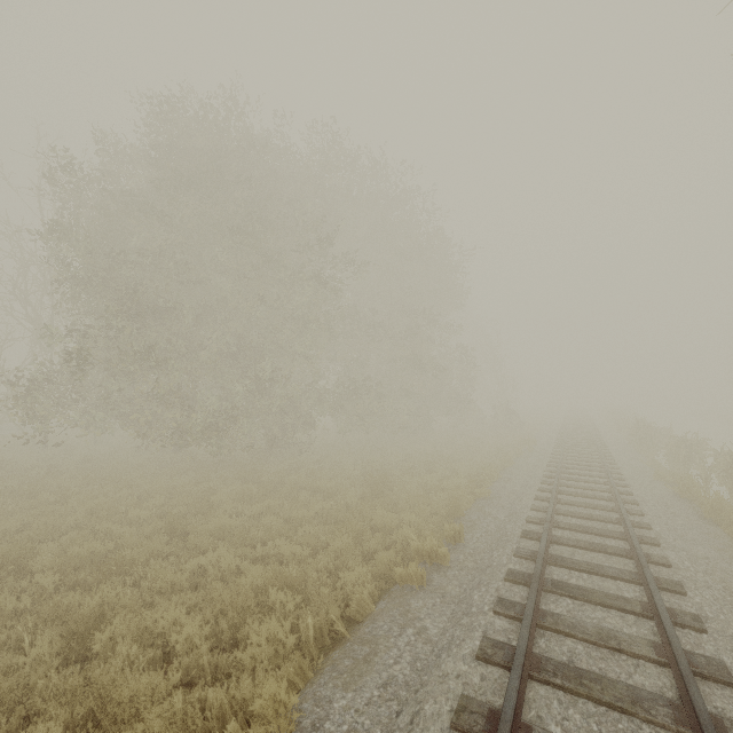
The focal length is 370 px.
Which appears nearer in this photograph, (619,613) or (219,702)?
(219,702)

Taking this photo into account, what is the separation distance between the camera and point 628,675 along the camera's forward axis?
407 centimetres

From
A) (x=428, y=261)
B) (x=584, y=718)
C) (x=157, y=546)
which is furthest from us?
(x=428, y=261)

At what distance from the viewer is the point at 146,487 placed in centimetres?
1177

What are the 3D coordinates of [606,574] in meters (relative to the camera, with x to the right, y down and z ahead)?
(4.02, 3.48, 6.14)

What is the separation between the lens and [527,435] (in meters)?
23.6

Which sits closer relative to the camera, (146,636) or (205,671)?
(205,671)

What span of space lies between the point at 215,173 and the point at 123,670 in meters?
14.5

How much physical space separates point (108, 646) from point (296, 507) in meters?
5.71

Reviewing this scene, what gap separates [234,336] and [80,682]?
13.0m

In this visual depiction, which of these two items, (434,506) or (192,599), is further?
(434,506)

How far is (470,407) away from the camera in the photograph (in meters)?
26.1

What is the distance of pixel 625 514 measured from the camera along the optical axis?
27.9 ft

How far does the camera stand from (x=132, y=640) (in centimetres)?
507

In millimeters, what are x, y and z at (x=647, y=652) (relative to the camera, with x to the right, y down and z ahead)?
(3326, 3381, 4336)

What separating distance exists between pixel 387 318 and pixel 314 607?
18.6m

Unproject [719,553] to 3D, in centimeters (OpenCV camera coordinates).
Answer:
(717, 380, 743)

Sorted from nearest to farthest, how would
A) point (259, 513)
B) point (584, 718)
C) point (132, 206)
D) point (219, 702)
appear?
point (584, 718) → point (219, 702) → point (259, 513) → point (132, 206)

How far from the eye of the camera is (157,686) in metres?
4.13

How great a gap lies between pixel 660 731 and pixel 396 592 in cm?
344

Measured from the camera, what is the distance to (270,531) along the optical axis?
27.8ft

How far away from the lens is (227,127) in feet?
52.2

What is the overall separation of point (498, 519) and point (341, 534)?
4001 millimetres
